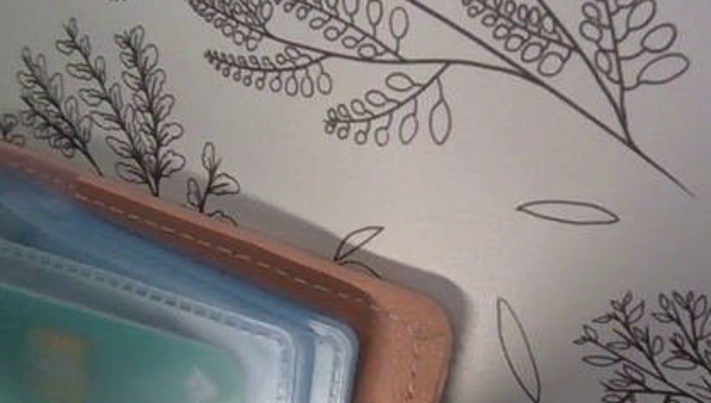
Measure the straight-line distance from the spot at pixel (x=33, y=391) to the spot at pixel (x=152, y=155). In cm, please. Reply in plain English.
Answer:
~3.8cm
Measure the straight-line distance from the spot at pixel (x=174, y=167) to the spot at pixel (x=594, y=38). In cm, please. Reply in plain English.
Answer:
~5.9cm
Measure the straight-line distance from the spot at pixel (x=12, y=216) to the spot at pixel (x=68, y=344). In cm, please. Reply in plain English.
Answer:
~2.0cm
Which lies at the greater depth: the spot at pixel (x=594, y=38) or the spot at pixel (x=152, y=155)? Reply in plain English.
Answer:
The spot at pixel (x=152, y=155) is further.
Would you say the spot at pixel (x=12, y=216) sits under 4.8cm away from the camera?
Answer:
no
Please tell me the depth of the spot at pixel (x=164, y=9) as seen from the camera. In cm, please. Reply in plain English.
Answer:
Approximately 9.7cm.
